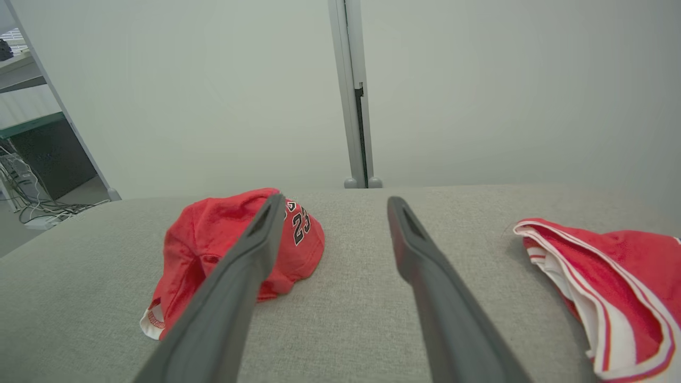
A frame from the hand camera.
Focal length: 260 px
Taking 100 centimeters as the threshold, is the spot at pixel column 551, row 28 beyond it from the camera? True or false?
False.
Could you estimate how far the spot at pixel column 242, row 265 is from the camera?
7.3 centimeters.
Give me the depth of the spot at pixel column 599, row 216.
30.6 centimeters.
